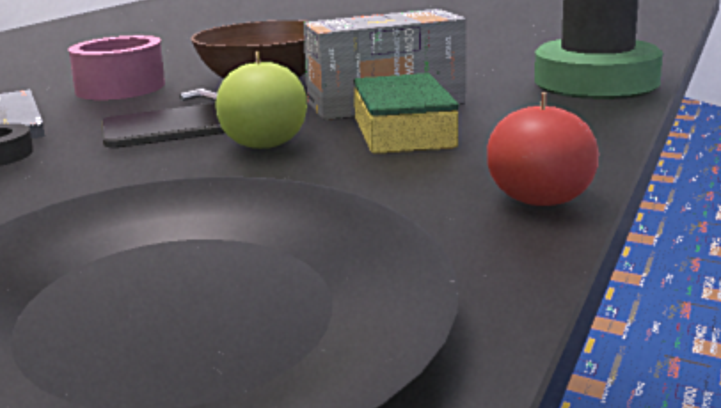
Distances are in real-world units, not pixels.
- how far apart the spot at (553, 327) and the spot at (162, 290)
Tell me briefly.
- Somewhere around 0.179 m.
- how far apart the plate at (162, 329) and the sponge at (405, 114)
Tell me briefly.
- Somewhere around 0.273 m.
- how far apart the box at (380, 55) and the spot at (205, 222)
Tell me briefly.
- Somewhere around 0.266 m.
